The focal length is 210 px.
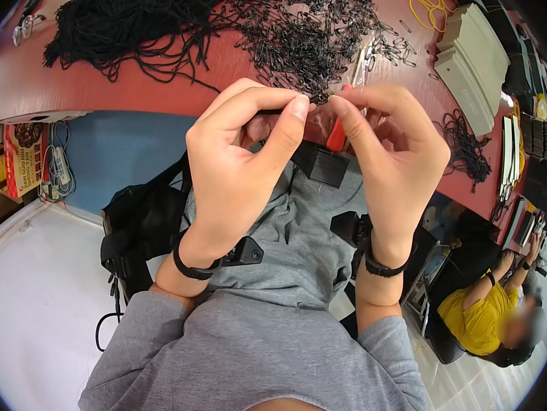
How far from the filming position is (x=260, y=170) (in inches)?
4.84

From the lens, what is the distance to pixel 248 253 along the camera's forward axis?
0.23m

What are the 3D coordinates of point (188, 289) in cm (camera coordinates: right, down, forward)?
(-11.9, 11.9, 26.5)

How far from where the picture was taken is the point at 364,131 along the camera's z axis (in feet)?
0.40

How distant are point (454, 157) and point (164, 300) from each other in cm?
41.9

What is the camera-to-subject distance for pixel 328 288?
414mm

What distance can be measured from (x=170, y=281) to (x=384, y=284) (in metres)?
0.30

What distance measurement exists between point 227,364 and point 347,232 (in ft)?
0.60

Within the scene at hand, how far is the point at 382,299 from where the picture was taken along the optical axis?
0.26m

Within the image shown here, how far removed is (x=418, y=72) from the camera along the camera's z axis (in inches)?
6.01

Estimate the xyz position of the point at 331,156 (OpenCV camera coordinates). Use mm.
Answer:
(53, -44, 182)

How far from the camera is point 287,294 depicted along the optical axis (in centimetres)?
30.1

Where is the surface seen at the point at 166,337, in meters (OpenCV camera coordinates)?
(-0.118, 0.147, 0.177)

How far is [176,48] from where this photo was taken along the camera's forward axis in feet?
0.43

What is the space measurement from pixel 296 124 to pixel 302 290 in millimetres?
274

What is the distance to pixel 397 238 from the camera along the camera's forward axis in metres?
0.15
